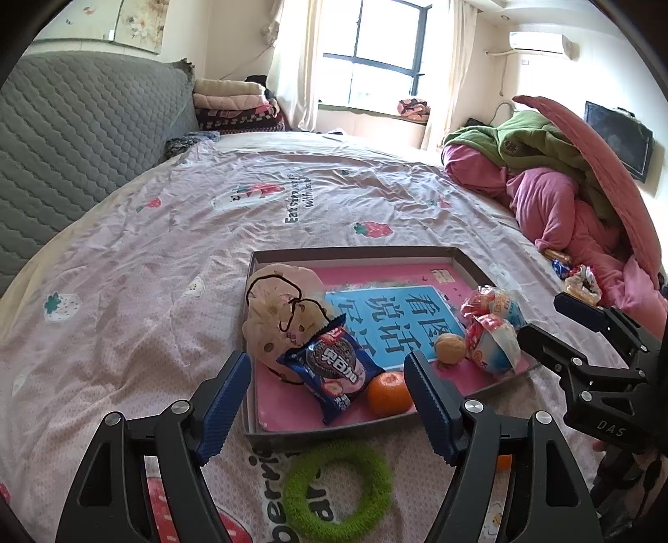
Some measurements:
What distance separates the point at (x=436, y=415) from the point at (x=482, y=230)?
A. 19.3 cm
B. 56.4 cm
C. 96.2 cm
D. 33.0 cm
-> B.
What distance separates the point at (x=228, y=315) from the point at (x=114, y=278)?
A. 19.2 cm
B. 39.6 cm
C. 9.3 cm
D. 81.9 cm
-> A.
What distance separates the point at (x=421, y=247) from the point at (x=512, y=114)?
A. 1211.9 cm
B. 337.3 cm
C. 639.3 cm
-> B.
